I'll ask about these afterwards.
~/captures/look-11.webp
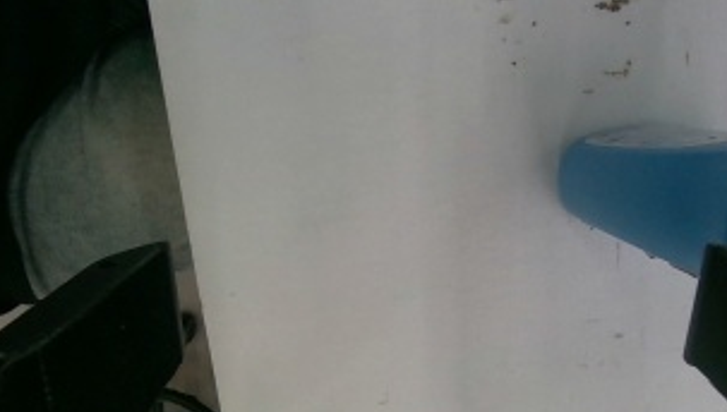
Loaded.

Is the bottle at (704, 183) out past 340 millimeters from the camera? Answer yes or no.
No.

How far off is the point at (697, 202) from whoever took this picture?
145 millimeters.

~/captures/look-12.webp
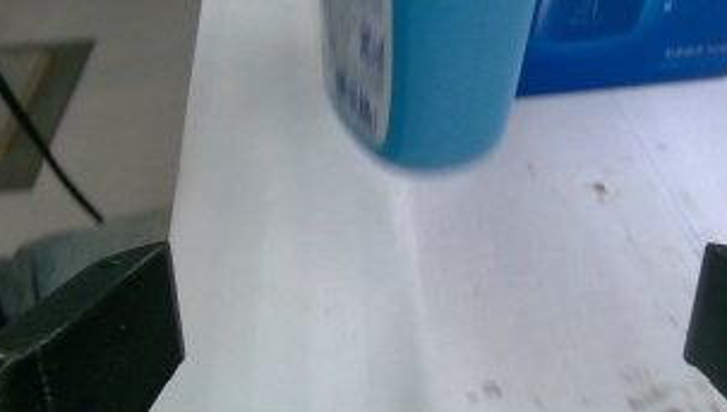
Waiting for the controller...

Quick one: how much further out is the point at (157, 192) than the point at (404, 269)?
892 millimeters.

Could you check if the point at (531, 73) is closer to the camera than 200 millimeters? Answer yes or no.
No.

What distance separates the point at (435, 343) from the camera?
254 millimeters.

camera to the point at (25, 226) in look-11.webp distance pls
378 millimeters.

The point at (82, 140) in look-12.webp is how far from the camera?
1301 millimeters.

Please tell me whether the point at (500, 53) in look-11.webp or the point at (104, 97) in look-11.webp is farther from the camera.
The point at (104, 97) in look-11.webp.

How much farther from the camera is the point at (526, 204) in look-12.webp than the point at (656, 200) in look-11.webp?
137 millimeters.

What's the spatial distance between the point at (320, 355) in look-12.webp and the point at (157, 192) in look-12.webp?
1022 millimeters.

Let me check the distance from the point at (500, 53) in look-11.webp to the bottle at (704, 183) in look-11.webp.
146 millimeters.

